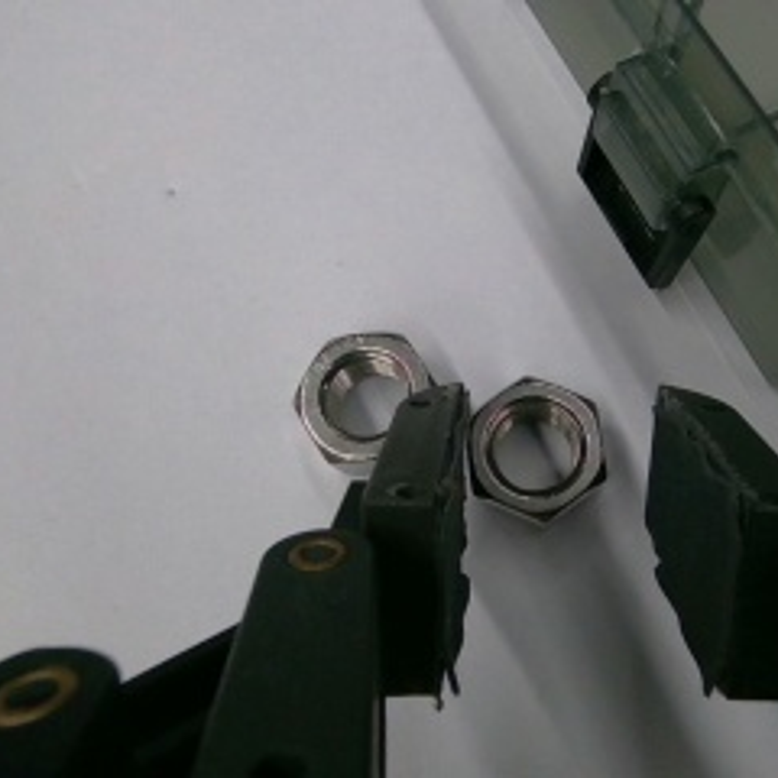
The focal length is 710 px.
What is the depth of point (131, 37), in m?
0.147
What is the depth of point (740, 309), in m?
0.112
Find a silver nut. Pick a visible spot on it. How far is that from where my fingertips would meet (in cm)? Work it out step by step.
Where the fingertips would meet: at (544, 430), depth ≈ 11.2 cm
Silver nut: at (533, 403), depth ≈ 11.2 cm
Forward = object depth − fingertip depth = 11.2 − 11.2 = 0.0 cm
Right of the fingertips ≈ -0.2 cm
Down from the fingertips ≈ -0.4 cm
Distance = √(forward² + right² + down²) = √(0.0² + (-0.2)² + (-0.4)²) = 0.4 cm
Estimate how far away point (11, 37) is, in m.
0.148
